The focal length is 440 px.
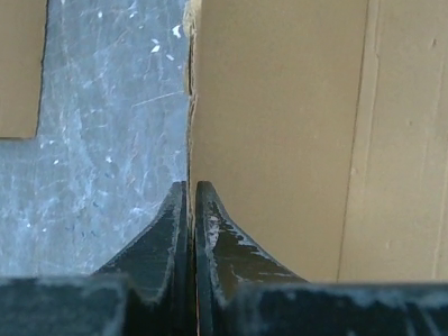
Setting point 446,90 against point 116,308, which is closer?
point 116,308

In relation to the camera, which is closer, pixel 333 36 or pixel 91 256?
pixel 333 36

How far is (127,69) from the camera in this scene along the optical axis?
0.388m

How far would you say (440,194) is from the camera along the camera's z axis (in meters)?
0.278

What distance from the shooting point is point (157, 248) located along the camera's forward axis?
91 mm

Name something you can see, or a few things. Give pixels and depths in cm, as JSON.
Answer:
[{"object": "creased panels", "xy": [413, 90], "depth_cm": 28.0}]

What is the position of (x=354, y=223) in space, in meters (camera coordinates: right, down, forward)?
(0.086, 0.037, 0.301)

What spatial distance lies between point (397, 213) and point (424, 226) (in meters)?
0.017

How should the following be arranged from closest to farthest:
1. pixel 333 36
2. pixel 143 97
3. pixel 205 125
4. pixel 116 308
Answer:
pixel 116 308 < pixel 205 125 < pixel 333 36 < pixel 143 97

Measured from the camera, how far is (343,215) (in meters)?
0.304

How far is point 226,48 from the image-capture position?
0.529ft

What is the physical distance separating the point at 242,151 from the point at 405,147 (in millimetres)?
147

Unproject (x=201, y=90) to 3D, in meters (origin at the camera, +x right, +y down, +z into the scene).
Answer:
(-0.008, -0.027, 0.149)

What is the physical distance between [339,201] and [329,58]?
9.6 centimetres

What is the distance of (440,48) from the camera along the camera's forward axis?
0.891 feet

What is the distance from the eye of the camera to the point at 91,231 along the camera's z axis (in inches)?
16.41

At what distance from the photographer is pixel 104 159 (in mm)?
405
